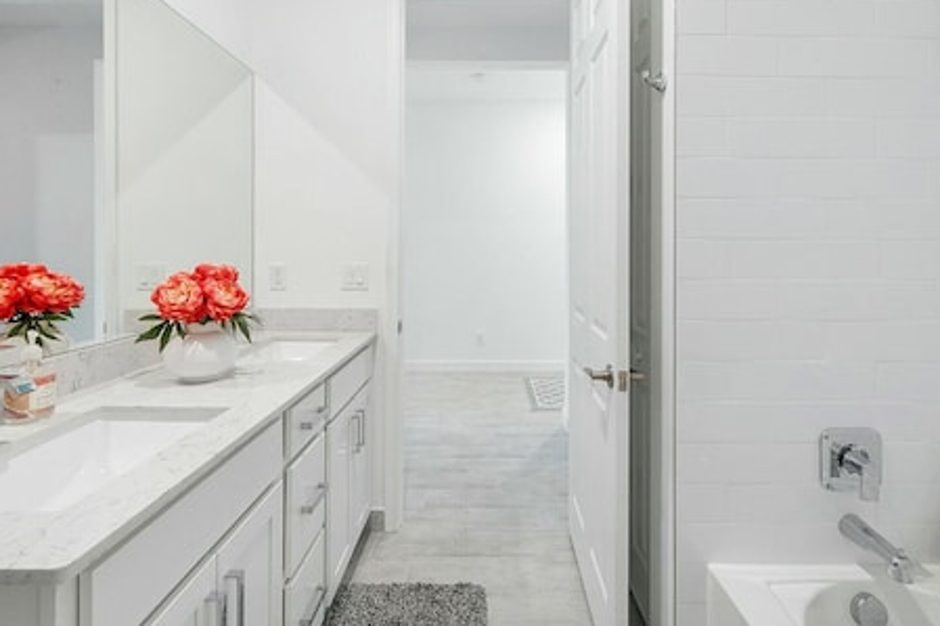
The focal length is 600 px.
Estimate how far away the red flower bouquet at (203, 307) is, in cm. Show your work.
Edge pixels: (139, 318), (258, 318)
Actual size: about 31.9 cm
Size in pixels = 258 - 139 = 119 px
Depth = focal length * actual size / size in pixels = 600 * 31.9 / 119 = 160.8 cm
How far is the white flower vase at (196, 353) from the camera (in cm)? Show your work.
Edge pixels: (162, 353), (239, 353)
Actual size: about 20.6 cm
Size in pixels = 239 - 162 = 77 px
Depth = focal length * actual size / size in pixels = 600 * 20.6 / 77 = 160.5 cm
